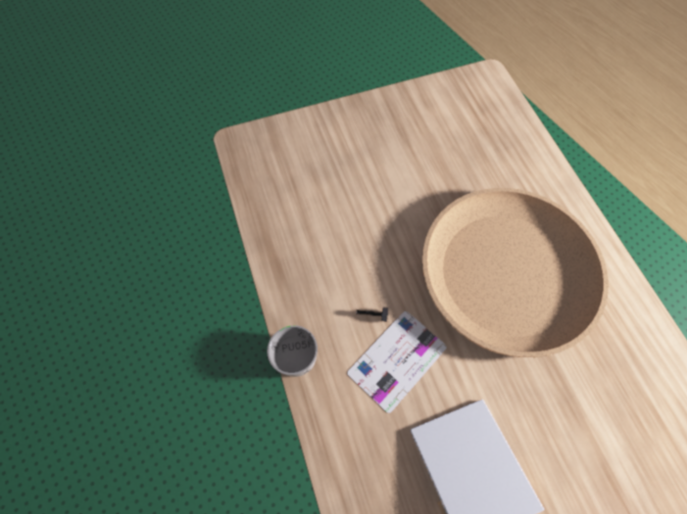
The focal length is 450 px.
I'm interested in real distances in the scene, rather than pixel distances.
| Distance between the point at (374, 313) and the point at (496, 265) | 0.140 metres |
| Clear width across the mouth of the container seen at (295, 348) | 0.042 metres |
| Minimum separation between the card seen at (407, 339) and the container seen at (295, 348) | 0.033 metres |
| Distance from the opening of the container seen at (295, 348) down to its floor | 0.025 metres |
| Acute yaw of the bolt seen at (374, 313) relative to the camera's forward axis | 83 deg |
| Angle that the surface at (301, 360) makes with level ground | 0 deg |
